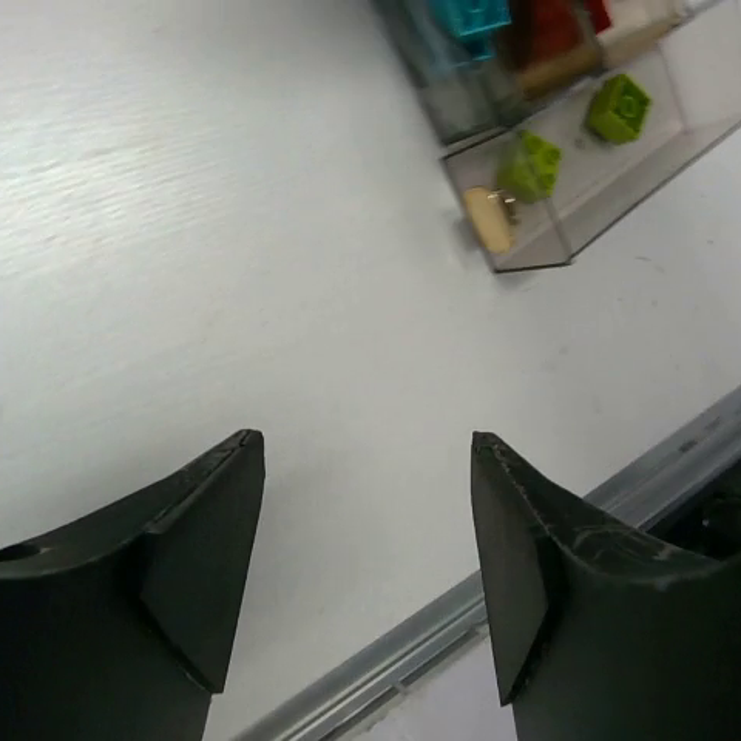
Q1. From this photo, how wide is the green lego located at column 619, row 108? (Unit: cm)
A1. The width across the green lego located at column 619, row 108 works out to 3.9 centimetres.

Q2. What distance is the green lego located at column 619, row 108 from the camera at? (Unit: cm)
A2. The range from the camera to the green lego located at column 619, row 108 is 39.7 centimetres.

